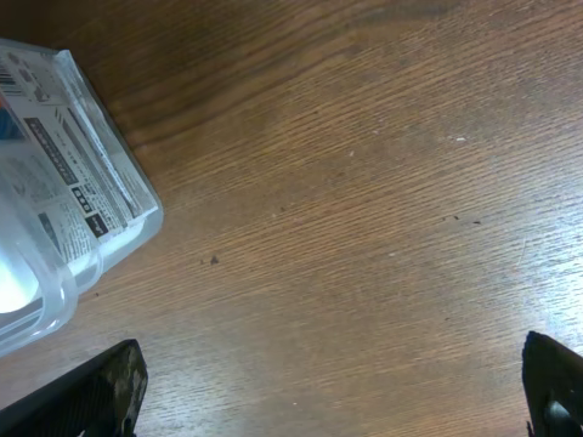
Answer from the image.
Input: Give the depth of the spot at <266, 193> relative to the camera. (in centimeters) A rough figure will do. Format: JSON
Output: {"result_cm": 22}
Input: Please report the distance between the lens and the spot at <338, 199>. (in centimeters) A rough figure will do. Format: JSON
Output: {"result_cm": 22}
Input: The spot at <283, 92> — depth (centimeters)? A rough figure will do. Format: JSON
Output: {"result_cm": 20}
Input: What's the camera's distance to the spot at <518, 324> (centimeters)? A rough figure will do. Format: JSON
Output: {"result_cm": 22}
Input: the depth at the spot at <528, 247> (centimeters)? A rough figure will do. Format: JSON
Output: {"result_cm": 20}
Input: Depth to the spot at <379, 165>, please. (in centimeters) A rough figure will do. Format: JSON
Output: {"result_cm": 21}
Input: Next, the distance between the spot at <528, 247> and the spot at <518, 324>. (in centimeters) A rough figure will do. Format: JSON
Output: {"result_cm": 5}
